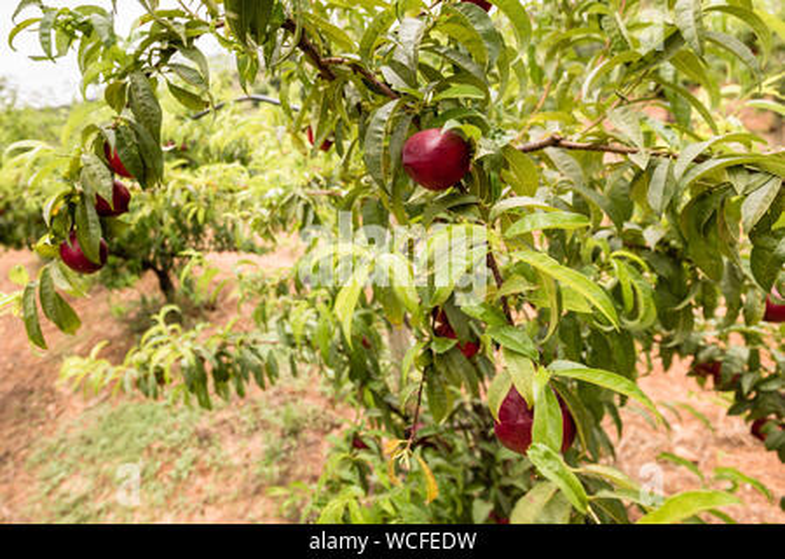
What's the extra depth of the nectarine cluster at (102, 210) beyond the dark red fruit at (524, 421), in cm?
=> about 15.3 cm
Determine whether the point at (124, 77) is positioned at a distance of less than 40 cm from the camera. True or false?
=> false
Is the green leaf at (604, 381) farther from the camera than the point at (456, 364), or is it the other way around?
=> the point at (456, 364)
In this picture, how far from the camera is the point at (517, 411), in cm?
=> about 46.7 cm
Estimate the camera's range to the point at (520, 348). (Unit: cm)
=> about 42.8 cm
